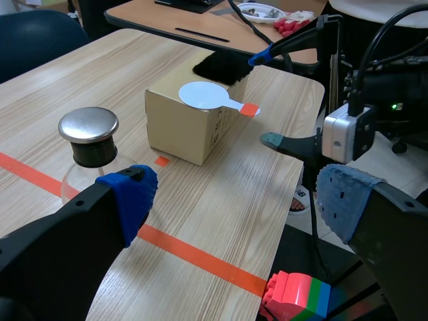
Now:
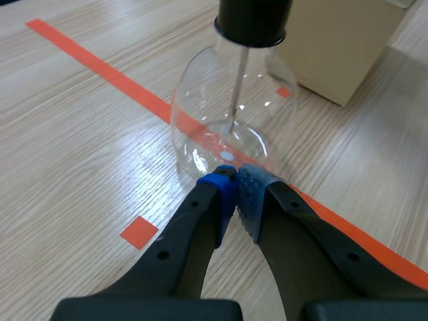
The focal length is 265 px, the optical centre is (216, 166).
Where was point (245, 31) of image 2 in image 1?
[87, 161]
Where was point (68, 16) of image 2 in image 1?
out of view
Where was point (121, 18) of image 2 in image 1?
[30, 119]
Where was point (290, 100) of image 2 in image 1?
hidden
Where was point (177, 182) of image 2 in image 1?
hidden
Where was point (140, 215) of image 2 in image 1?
hidden
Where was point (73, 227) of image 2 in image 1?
out of view
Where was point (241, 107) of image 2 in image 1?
hidden
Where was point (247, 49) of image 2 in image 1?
[92, 168]
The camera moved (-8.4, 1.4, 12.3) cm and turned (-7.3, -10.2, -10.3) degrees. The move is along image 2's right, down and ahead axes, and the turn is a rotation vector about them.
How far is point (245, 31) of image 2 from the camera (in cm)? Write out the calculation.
Same point in image 1: (87, 161)
Lens distortion: small
With the camera's turn undone = (87, 161) rotated by (7.3, 10.2, 10.3) degrees = (145, 111)
Parallax in x = 145 − 245 = -100 px
Pixels from centre = 145 − 216 = -71 px
Depth = (focal length × move right − pixels from centre × move ahead) ÷ parallax = (265 × (-8.4) − (-71) × 12.3) ÷ (-100) = (-2226 − (-873.3)) ÷ (-100) = -1352.7 ÷ (-100) = 13.5 cm
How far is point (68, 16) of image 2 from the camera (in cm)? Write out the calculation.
Same point in image 1: out of view, so can't triangulate
Estimated depth ≈ 35.5 cm
